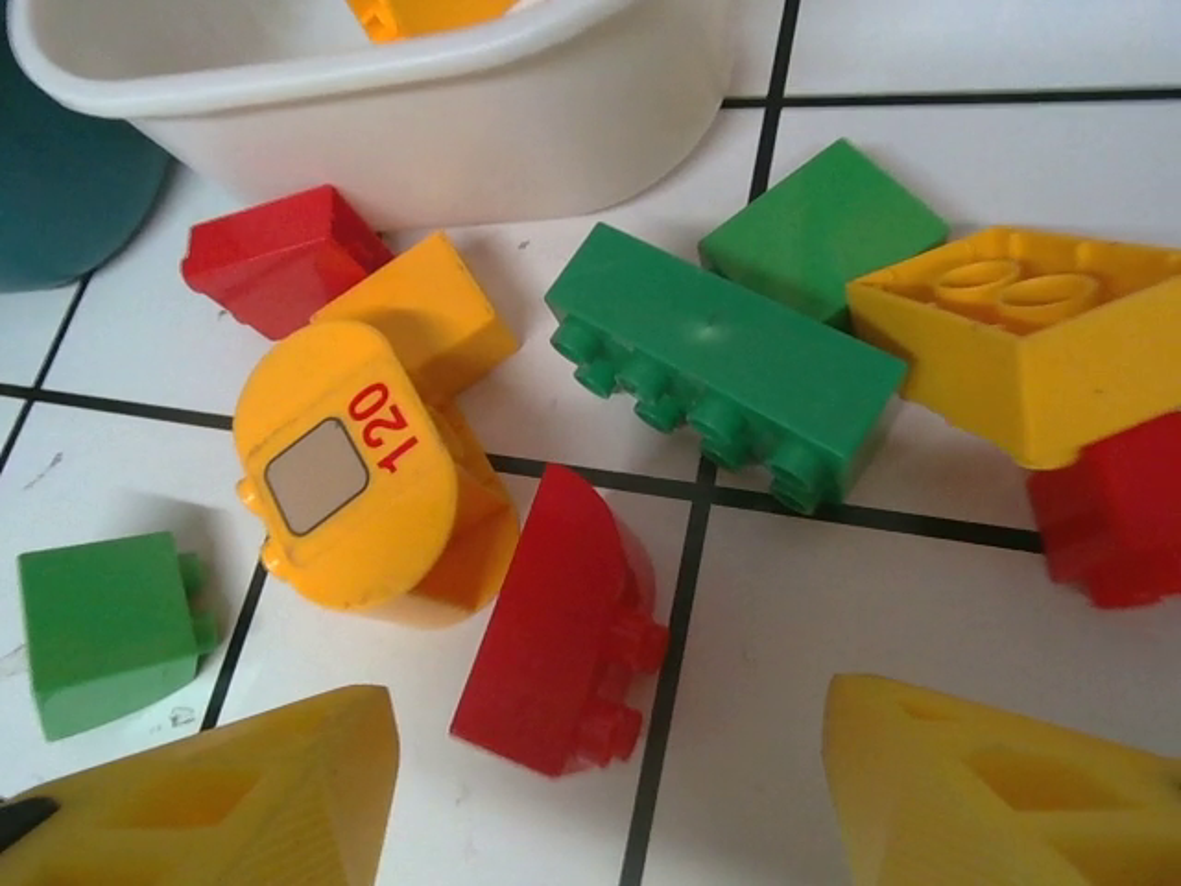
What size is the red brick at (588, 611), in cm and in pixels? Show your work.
True size ≈ 4.0 cm
Endpoints: (531, 768), (620, 525)
Apparent size = √((620 - 531)² + (768 - 525)²) = 259 px
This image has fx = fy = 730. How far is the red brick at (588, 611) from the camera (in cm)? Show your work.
Distance = focal length · true size / apparent size = 730 · 4.0 / 259 = 11.3 cm
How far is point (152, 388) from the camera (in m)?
0.201
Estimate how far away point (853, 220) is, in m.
0.144
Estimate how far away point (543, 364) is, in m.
0.170
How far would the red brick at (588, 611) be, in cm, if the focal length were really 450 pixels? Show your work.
Distance = focal length · true size / apparent size = 450 · 4.0 / 259 = 6.9 cm
